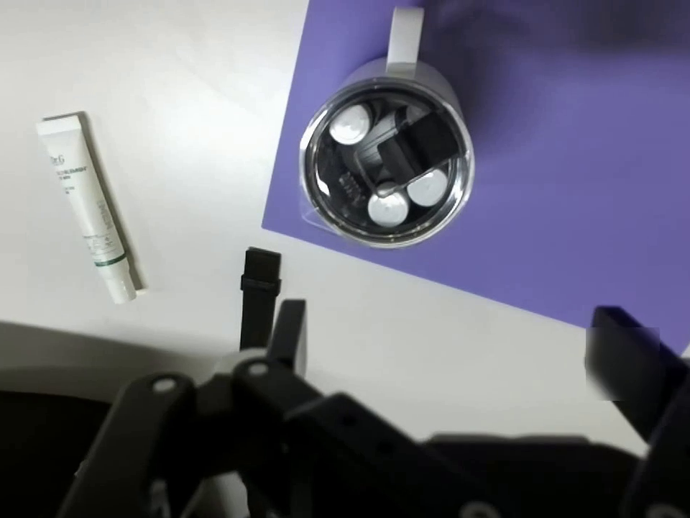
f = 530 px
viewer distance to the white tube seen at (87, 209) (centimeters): 38.7
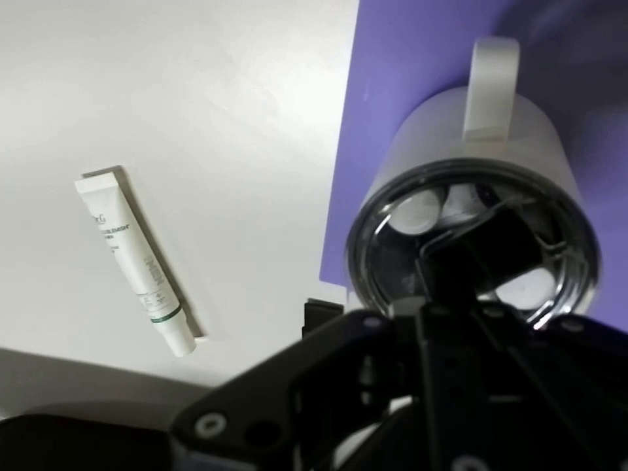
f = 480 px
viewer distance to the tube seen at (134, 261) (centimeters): 33.4
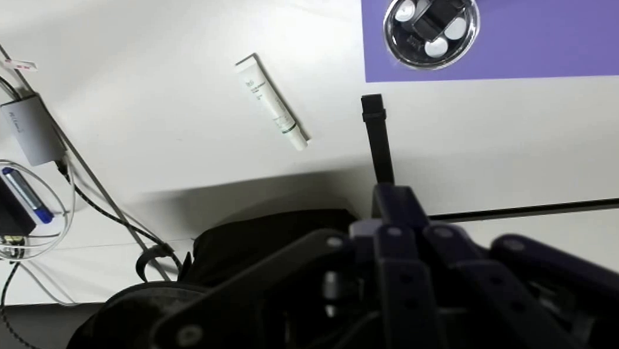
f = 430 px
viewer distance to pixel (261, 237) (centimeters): 65.5
